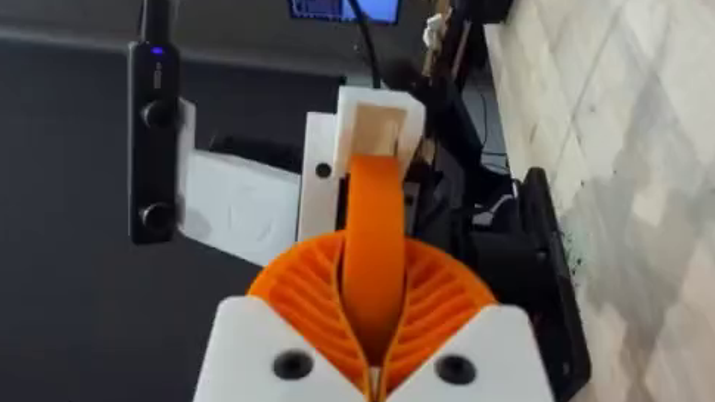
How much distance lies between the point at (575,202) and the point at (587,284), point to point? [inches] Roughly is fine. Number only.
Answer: 3
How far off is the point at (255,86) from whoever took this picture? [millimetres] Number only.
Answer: 3393
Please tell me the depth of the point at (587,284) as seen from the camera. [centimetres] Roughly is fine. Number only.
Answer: 38
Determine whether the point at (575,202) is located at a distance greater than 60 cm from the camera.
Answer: no
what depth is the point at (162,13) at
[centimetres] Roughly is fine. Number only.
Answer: 32
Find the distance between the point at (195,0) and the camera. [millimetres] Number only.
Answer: 3149
